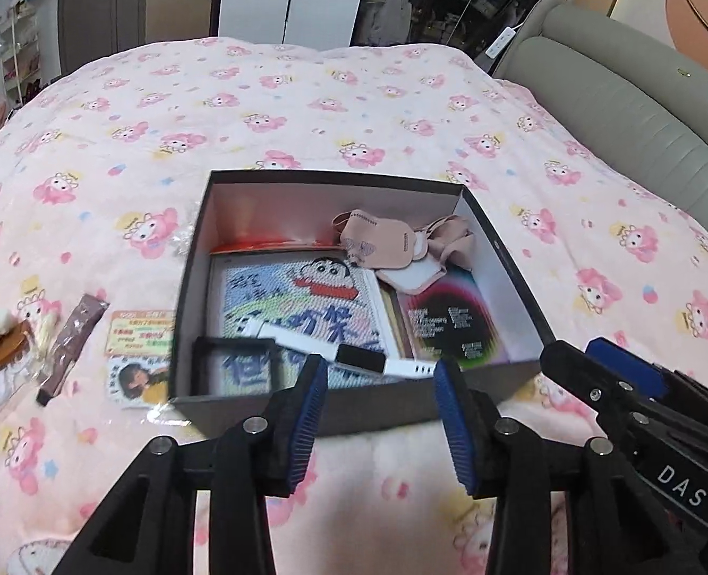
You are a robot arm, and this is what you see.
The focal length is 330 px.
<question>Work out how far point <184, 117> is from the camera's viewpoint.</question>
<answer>52.5cm</answer>
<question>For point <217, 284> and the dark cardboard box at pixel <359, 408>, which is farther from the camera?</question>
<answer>point <217, 284></answer>
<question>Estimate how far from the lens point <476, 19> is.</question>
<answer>135.1cm</answer>
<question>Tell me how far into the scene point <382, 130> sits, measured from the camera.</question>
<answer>60.5cm</answer>
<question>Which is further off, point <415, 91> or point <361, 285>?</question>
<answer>point <415, 91></answer>
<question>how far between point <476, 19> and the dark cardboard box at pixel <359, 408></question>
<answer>214.4cm</answer>
